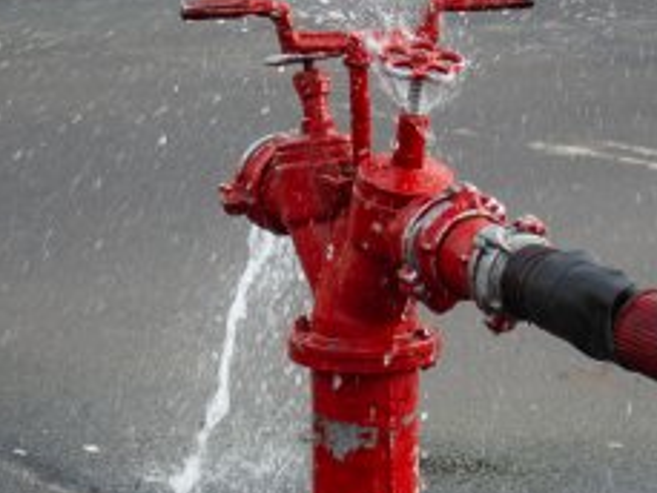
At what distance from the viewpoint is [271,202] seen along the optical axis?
185 inches

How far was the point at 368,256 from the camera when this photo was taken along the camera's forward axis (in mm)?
4433

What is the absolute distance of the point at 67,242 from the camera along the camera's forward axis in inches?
300

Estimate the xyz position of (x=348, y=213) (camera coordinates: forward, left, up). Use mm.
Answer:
(4529, -29, 47)

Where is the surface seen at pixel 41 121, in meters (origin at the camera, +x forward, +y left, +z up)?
(8.74, 0.78, 0.34)

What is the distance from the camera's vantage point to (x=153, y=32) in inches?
389

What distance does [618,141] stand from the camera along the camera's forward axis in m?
8.73

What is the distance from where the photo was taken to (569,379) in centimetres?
673

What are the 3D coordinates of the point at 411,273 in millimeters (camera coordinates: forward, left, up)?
(4358, -115, -38)

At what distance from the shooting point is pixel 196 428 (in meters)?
6.30

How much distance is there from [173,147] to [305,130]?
3.88 meters

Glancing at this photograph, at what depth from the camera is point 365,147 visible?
4572 mm

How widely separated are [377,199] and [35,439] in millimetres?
1948

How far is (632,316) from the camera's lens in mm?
4009

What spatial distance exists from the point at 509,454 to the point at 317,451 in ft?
5.51

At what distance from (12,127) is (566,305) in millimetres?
4739
